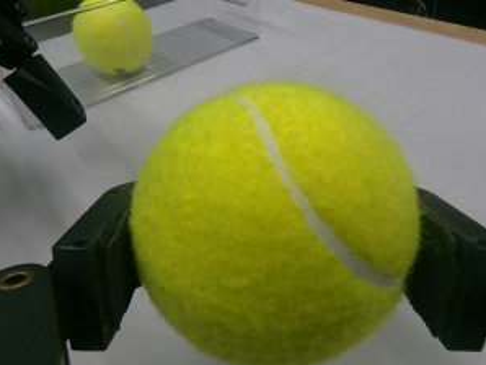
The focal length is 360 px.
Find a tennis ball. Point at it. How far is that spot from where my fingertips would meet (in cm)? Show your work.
Where the fingertips would meet: pixel (263, 216), depth: about 11.2 cm
Tennis ball: pixel (113, 28), depth: about 27.2 cm
Forward = object depth - fingertip depth = 27.2 - 11.2 = 16.0 cm
Right of the fingertips: about -10.3 cm
Down from the fingertips: about -13.5 cm
Straight-line distance = sqrt(forward^2 + right^2 + down^2) = sqrt(16.0^2 + (-10.3)^2 + (-13.5)^2) = 23.3 cm
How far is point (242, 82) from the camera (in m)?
0.309
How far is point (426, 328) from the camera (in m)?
0.145
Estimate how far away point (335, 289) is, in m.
0.049
